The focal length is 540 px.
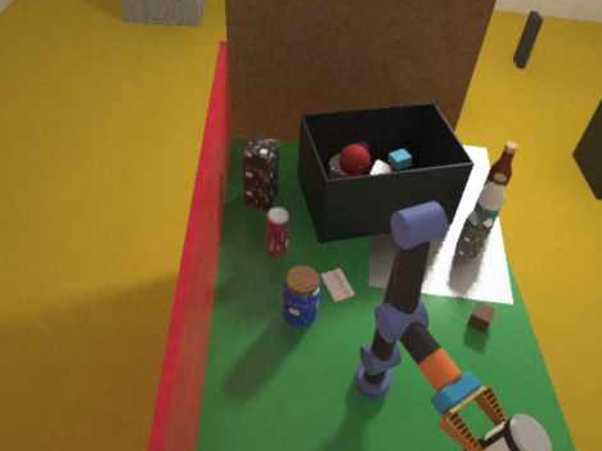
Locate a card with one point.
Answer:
[337, 284]

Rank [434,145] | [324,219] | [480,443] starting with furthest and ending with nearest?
[434,145] > [324,219] > [480,443]

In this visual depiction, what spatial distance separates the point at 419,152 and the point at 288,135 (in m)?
0.498

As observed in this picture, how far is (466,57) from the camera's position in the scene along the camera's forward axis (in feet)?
5.474

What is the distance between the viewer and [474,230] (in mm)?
1326

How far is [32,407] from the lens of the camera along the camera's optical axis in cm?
192.0

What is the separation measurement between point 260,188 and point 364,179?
0.294 m

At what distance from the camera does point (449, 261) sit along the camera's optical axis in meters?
1.388

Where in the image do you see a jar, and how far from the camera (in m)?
(301, 296), 1.148 m

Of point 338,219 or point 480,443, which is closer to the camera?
point 480,443

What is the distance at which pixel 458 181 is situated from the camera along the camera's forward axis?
1.352 m

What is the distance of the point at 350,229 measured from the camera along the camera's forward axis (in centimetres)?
139.3

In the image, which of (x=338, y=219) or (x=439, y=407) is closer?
(x=439, y=407)

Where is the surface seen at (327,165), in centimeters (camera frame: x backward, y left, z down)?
(-156.2, -7.6, -17.5)

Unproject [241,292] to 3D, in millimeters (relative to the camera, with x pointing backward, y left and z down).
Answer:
(-1295, 140, 157)

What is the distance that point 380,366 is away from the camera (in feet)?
3.412

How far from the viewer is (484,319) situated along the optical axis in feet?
4.007

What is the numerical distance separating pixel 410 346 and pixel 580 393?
5.232 feet

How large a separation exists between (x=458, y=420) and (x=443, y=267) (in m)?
0.665
